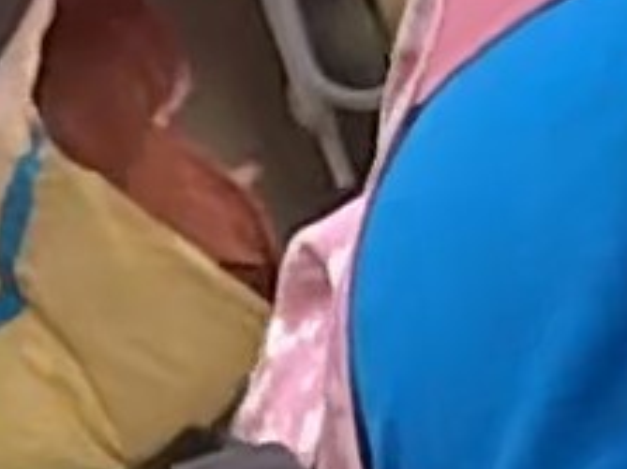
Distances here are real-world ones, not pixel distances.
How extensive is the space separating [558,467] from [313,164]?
1.34 metres

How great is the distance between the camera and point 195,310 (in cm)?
124.2

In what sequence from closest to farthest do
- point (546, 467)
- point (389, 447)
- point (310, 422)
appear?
point (546, 467)
point (389, 447)
point (310, 422)

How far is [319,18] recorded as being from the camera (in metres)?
1.65

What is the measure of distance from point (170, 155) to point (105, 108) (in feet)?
0.19

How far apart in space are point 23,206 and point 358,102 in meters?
0.36

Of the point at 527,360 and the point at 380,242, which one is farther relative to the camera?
the point at 380,242

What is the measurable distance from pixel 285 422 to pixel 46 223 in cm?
73.0

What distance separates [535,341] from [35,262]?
1063 mm

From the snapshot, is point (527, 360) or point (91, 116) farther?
point (91, 116)

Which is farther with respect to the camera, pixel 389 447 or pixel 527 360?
pixel 389 447

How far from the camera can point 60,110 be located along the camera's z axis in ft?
4.07

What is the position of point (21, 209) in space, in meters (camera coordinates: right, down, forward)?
(-0.213, -0.018, 1.290)

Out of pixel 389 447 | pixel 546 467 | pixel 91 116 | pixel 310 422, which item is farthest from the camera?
pixel 91 116

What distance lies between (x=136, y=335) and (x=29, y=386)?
0.22 meters

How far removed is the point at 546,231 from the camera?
0.27 meters

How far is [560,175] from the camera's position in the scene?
267mm

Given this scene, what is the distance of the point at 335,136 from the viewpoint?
152.1 cm

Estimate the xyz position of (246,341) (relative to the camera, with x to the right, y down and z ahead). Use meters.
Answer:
(-0.047, 0.075, 1.246)

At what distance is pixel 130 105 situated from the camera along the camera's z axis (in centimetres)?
127.2

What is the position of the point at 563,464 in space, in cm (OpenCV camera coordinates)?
(3.5, 3.3, 25.4)

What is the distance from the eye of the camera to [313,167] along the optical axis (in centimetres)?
159.0

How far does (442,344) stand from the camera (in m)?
0.28
